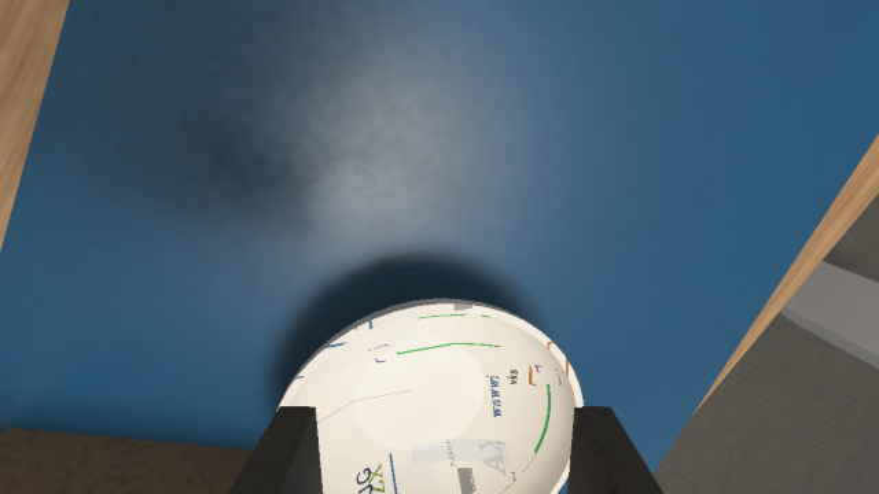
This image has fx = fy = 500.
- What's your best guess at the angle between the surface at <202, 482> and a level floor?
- about 90°
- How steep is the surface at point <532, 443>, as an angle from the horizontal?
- about 49°
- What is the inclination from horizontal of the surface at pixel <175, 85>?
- about 0°
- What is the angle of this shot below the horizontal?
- about 68°
